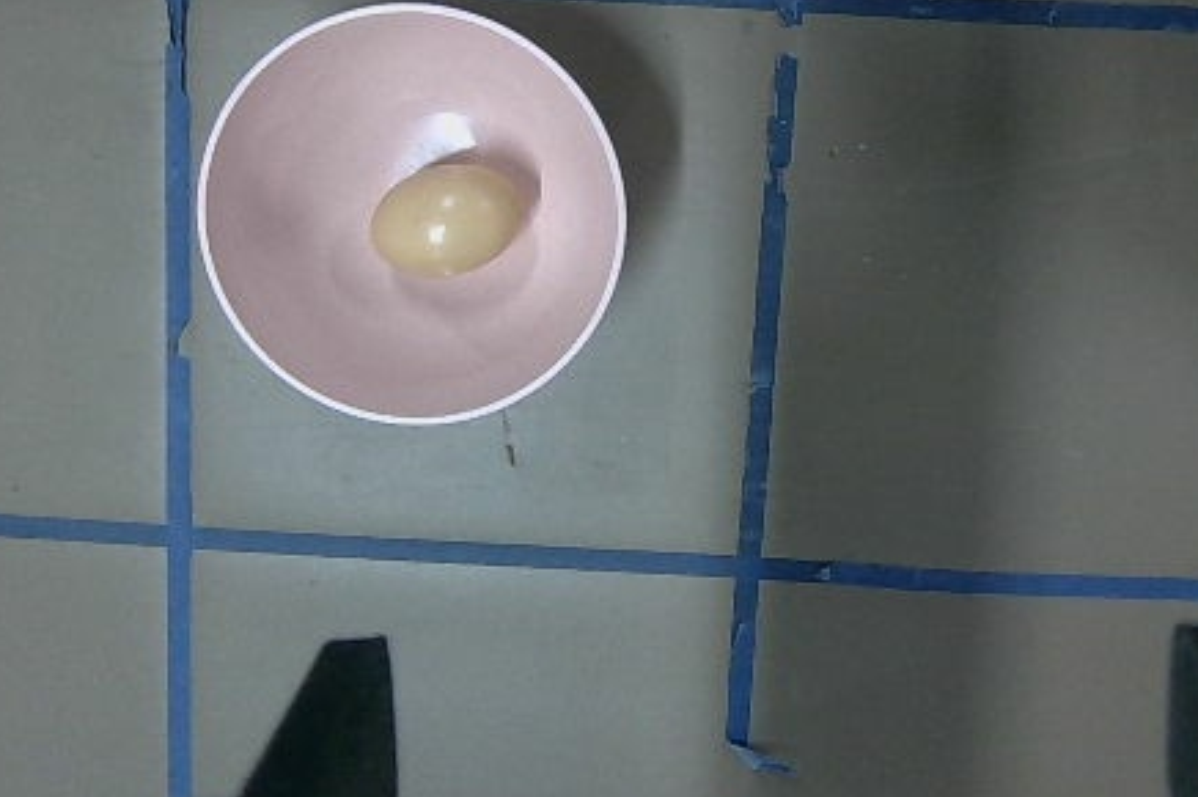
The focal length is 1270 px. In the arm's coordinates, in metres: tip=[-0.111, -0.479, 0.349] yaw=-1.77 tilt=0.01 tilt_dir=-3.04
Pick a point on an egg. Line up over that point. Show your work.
Egg: at (449, 218)
Where the gripper would land: (707, 247)
Gap right in the image ≈ -0.095 m
Gap up in the image ≈ 0.020 m
Image right, in the arm's axes = (cos(yaw), sin(yaw)) = (cos(-1.77), sin(-1.77)) = (-0.198, -0.980)
Image up, in the arm's axes = (-sin(yaw), cos(yaw)) = (0.980, -0.198)
Move = gap right × image right + gap up × image up = -0.095 × (-0.198, -0.980) + 0.020 × (0.980, -0.198) = (0.038, 0.089) m
Target = tip + move = (-0.111, -0.479) + (0.038, 0.089) = (-0.073, -0.390) m
Length of the move = √(0.038² + 0.089²) = 0.097 m
Already lined up (within 0.02 m)? 0.097 ≥ 0.02, so no
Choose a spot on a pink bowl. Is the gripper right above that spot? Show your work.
Pink bowl: at (375, 94)
Where the gripper would land: (707, 247)
Gap right in the image ≈ -0.125 m
Gap up in the image ≈ 0.064 m
Image right, in the arm's axes = (cos(yaw), sin(yaw)) = (cos(-1.77), sin(-1.77)) = (-0.198, -0.980)
Image up, in the arm's axes = (-sin(yaw), cos(yaw)) = (0.980, -0.198)
Move = gap right × image right + gap up × image up = -0.125 × (-0.198, -0.980) + 0.064 × (0.980, -0.198) = (0.087, 0.110) m
Target = tip + move = (-0.111, -0.479) + (0.087, 0.110) = (-0.024, -0.369) m
Length of the move = √(0.087² + 0.110²) = 0.140 m
Lined up (within 0.02 m)? 0.140 ≥ 0.02, so no
